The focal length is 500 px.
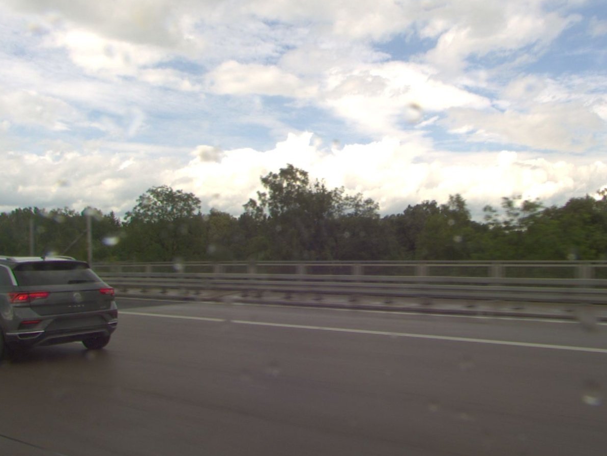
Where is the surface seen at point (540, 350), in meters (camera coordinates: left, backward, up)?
(-3.97, -8.05, -1.96)

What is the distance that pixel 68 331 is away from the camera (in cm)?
648

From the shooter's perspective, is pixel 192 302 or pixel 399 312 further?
pixel 192 302

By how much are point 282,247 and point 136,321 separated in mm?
52724

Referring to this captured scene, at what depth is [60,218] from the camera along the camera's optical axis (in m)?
30.7

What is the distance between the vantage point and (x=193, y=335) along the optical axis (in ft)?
32.8

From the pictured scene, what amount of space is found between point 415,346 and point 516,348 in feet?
5.61

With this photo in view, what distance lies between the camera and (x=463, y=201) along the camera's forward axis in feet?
181

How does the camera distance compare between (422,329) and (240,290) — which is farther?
(240,290)

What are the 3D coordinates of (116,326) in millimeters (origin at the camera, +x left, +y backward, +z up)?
(2539, -6923, -1293)

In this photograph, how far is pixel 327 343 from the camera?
8.94m

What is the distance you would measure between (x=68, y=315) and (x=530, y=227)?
37371 millimetres

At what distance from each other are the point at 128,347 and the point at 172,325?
356 centimetres

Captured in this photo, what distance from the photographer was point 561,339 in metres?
9.01

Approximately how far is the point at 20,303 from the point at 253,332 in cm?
442

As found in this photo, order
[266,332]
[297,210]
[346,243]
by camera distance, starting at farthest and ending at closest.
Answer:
1. [346,243]
2. [297,210]
3. [266,332]

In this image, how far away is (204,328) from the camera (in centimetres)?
1100

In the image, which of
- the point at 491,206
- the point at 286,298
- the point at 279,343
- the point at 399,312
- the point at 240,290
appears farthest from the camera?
the point at 491,206

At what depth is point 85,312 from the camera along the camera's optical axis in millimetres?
6625

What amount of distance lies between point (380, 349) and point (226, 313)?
6593 millimetres

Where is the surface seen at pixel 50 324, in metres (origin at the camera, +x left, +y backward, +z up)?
(3.22, -6.52, -1.19)

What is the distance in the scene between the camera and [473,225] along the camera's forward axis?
52.3 meters
